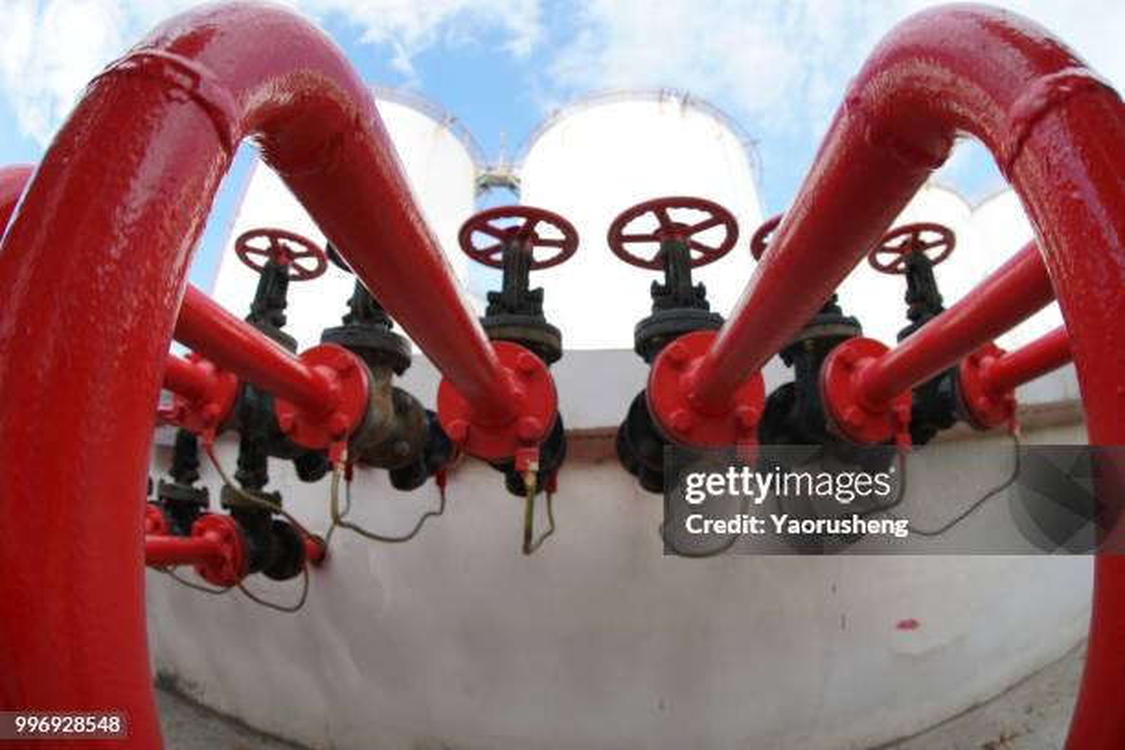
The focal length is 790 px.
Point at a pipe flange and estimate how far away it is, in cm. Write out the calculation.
Position in the image: (517, 427)
Edge pixels: (453, 442), (550, 377)
Apparent size = √((550 - 453)² + (442 - 377)²) = 117 px
Real size ≈ 20.8 cm
Distance = focal length · real size / apparent size = 790 · 20.8 / 117 = 140.4 cm
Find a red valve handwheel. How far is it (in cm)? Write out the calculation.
Position in the image: (673, 232)
Edge pixels: (607, 238), (738, 227)
Apparent size = √((738 - 607)² + (238 - 227)²) = 131 px
Real size ≈ 24.2 cm
Distance = focal length · real size / apparent size = 790 · 24.2 / 131 = 145.9 cm
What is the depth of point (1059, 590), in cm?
208.6
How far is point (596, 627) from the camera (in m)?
1.946
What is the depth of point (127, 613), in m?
0.515
